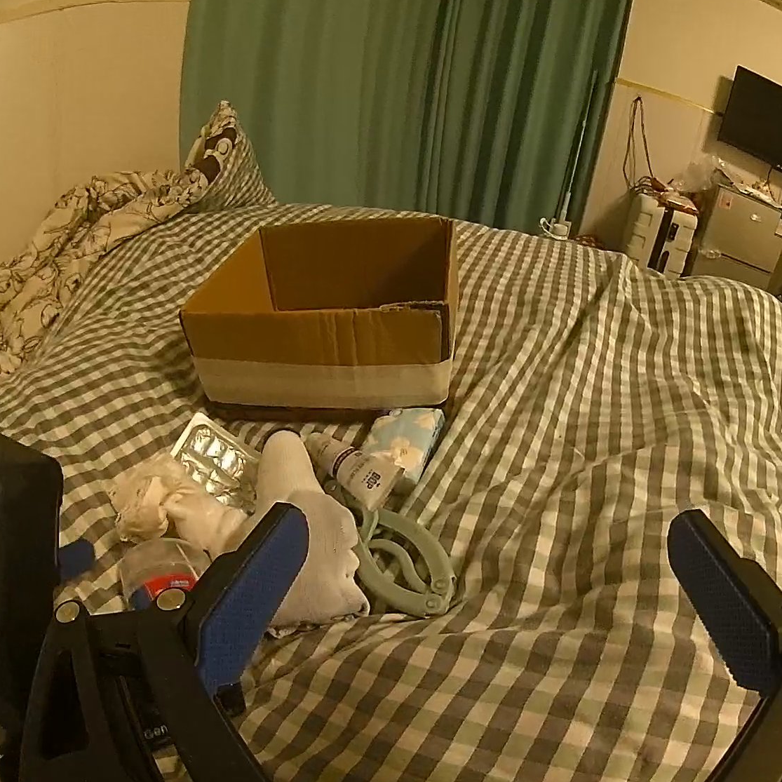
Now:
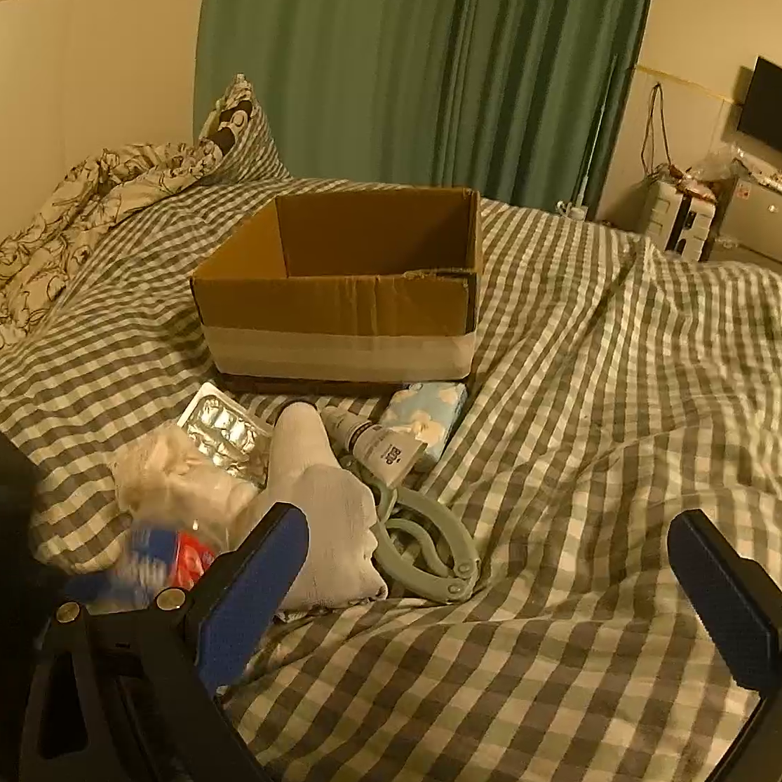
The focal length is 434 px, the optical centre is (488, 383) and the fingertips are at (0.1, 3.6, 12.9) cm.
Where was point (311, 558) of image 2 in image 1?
[308, 564]
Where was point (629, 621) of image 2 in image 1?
[589, 631]
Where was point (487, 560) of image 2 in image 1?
[462, 577]
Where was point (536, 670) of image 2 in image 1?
[503, 676]
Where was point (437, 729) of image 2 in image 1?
[413, 730]
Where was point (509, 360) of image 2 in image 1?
[485, 384]
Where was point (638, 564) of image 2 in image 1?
[602, 578]
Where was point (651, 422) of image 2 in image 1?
[622, 440]
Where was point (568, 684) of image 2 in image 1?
[531, 689]
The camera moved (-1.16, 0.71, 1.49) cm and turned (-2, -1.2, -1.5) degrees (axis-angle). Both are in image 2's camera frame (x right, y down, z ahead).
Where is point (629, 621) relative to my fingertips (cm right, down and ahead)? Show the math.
Match in image 1: (589, 631)
Lens distortion: too large to triangulate
Depth ≈ 14.5 cm
Right of the camera ≈ 5.5 cm
Down from the camera ≈ 9.3 cm
From the fingertips = (right, down, depth) - fingertips = (5.5, 9.3, 14.5) - (0.1, 3.6, 12.9) = (5.4, 5.7, 1.6) cm
Is that point where the fingertips would close? no
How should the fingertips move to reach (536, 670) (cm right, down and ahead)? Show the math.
Match in image 1: (503, 676)
Lens distortion: too large to triangulate
Depth ≈ 13.3 cm
Right of the camera ≈ 1.8 cm
Down from the camera ≈ 10.5 cm
From the fingertips = (right, down, depth) - fingertips = (1.8, 10.5, 13.3) - (0.1, 3.6, 12.9) = (1.7, 6.9, 0.4) cm
Is that point where the fingertips would close? no
